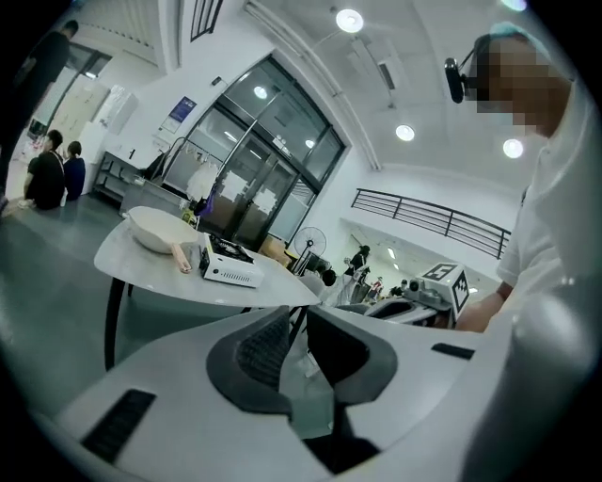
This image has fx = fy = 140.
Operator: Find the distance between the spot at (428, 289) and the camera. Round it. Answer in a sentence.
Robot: Judging by eye, the spot at (428, 289) is 0.2 m from the camera.
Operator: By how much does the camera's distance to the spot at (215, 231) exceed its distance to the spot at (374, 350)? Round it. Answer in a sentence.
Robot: From the camera, the spot at (215, 231) is more distant than the spot at (374, 350) by 2.9 m.
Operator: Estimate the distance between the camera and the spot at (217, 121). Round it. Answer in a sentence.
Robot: The photo places the spot at (217, 121) at a depth of 2.2 m.
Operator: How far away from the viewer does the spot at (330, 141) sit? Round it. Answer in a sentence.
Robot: The camera sees the spot at (330, 141) at a depth of 3.9 m.
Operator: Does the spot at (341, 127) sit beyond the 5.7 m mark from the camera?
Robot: No
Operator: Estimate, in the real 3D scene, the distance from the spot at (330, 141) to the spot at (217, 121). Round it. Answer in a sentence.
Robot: The distance of the spot at (330, 141) from the spot at (217, 121) is about 3.3 m.
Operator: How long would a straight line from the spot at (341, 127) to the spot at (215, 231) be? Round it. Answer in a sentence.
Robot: A straight line from the spot at (341, 127) to the spot at (215, 231) would be 4.5 m long.
